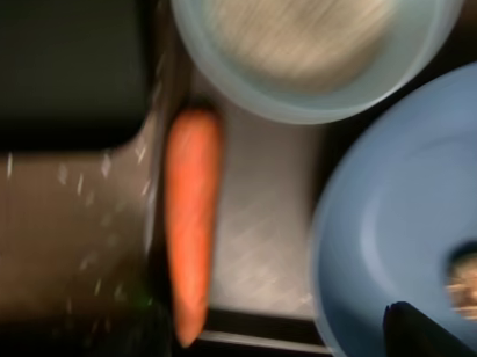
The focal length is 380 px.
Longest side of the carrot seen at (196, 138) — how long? about 14.0 cm
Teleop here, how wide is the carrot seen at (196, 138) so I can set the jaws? about 2.6 cm
